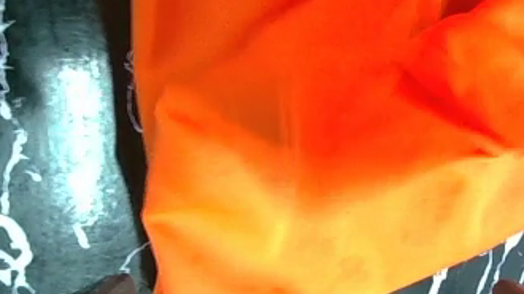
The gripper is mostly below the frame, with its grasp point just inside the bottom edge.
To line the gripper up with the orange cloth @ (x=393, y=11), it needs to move 23 mm right.
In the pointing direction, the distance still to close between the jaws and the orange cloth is 91 mm.
